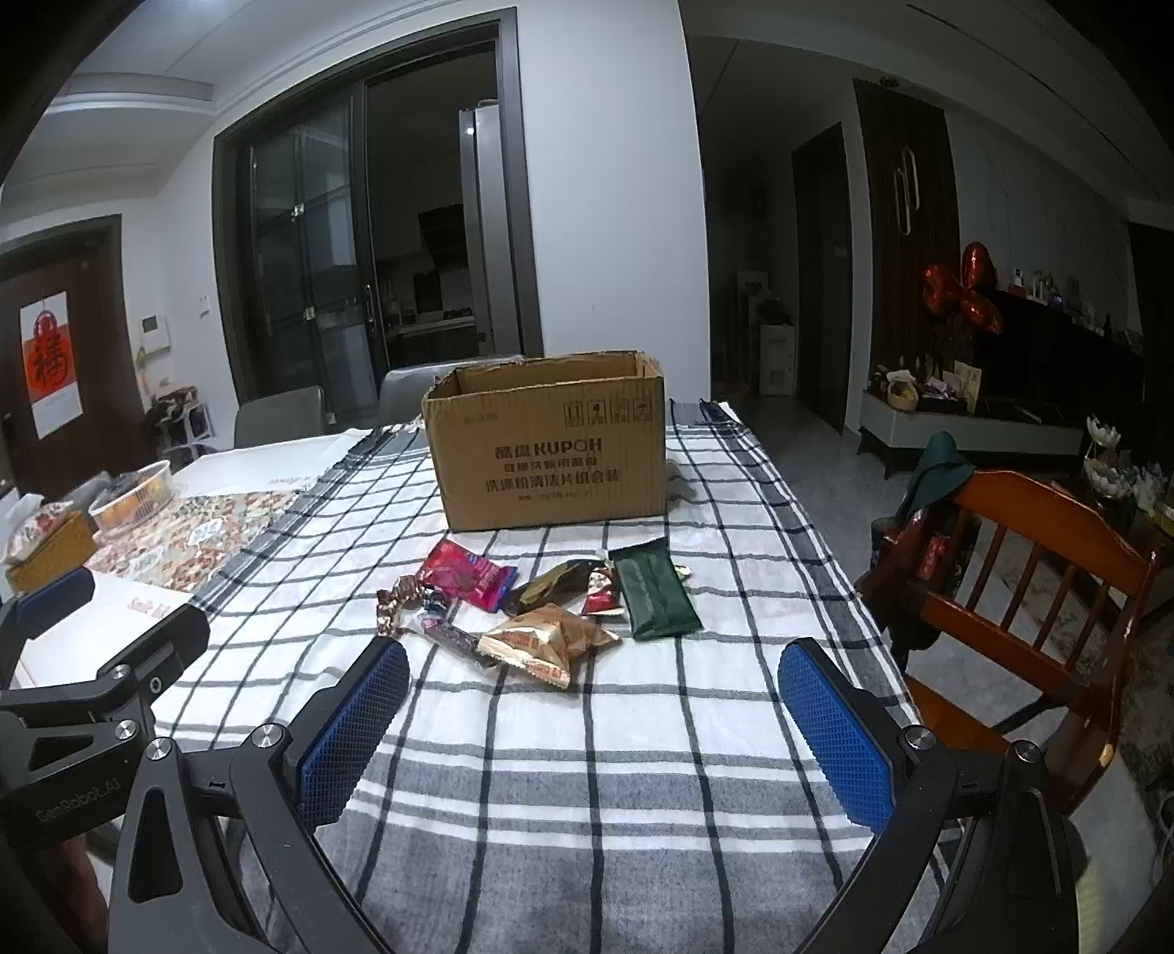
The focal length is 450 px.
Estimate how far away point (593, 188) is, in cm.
125.1
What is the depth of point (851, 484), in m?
2.048
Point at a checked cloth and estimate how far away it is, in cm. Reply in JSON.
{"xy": [650, 806], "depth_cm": 20.3}
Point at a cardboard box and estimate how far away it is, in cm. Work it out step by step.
Position in the image: (548, 439)
Endpoints: (432, 450), (664, 430)
Size in pixels = sqrt((664 - 432)^2 + (450 - 430)^2) = 233 px
Physical size ≈ 22.8 cm
Depth = focal length * physical size / size in pixels = 450 * 22.8 / 233 = 44.0 cm
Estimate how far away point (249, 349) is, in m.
1.643
